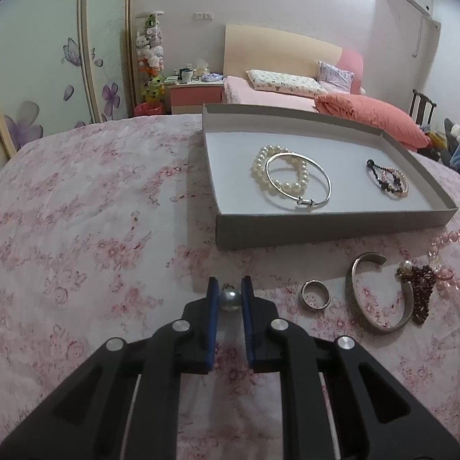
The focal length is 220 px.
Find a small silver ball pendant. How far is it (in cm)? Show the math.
Location: (229, 297)
Edge pixels: (230, 287), (230, 311)
Size in the image = 311 - 287 = 24 px
Actual size ≈ 1.4 cm
Distance from the camera = focal length × actual size / size in the image = 220 × 1.4 / 24 = 12.8 cm
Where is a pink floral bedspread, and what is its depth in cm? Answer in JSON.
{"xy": [90, 240], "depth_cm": 14.6}
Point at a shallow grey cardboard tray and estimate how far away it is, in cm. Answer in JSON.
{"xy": [235, 230], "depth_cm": 13.3}
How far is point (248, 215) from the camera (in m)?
0.12
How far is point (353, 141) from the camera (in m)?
0.30
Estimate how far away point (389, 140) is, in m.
0.29
